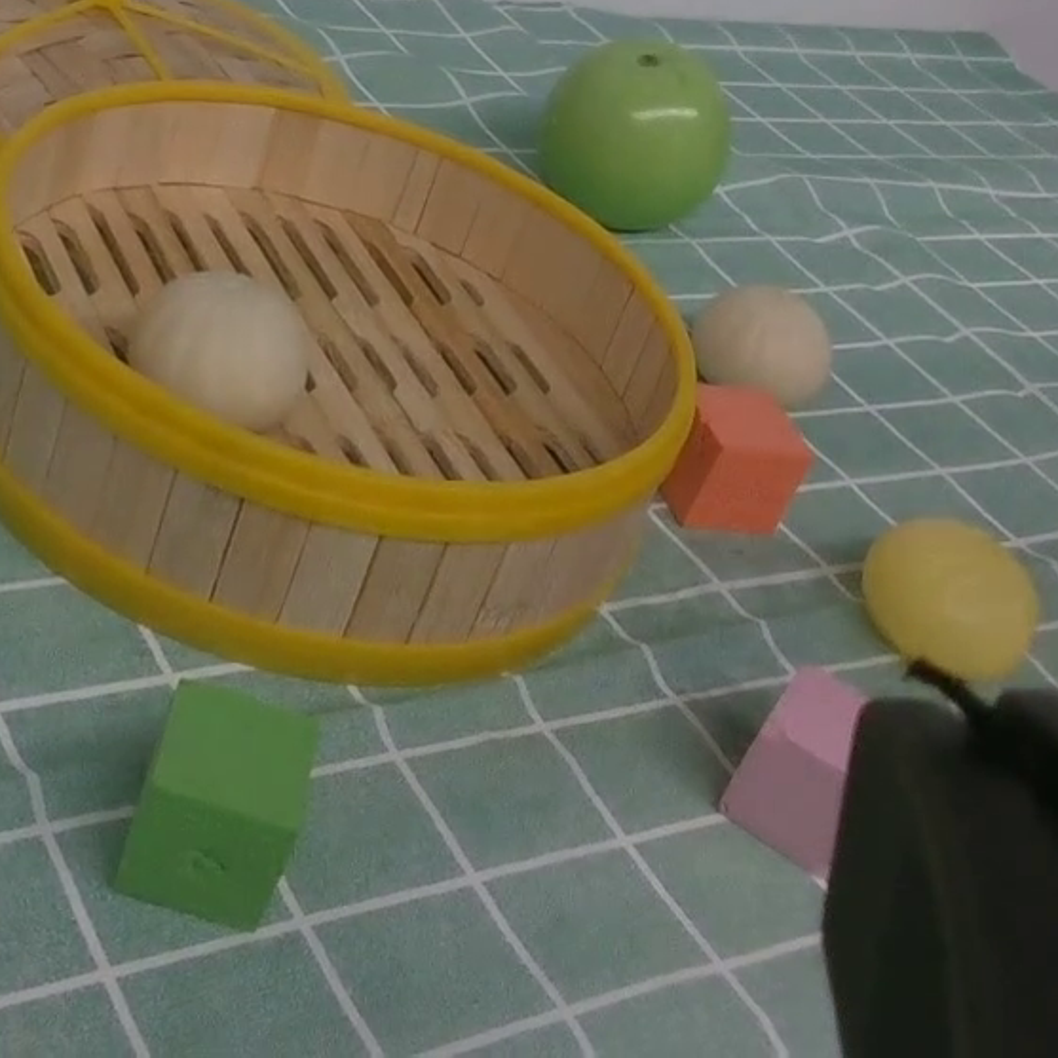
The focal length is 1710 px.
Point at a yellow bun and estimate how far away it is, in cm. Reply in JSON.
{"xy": [950, 599], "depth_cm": 51.2}
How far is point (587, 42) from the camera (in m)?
0.923
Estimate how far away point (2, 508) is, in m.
0.463
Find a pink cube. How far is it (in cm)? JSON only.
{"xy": [793, 775], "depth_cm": 43.4}
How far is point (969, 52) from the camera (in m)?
1.122
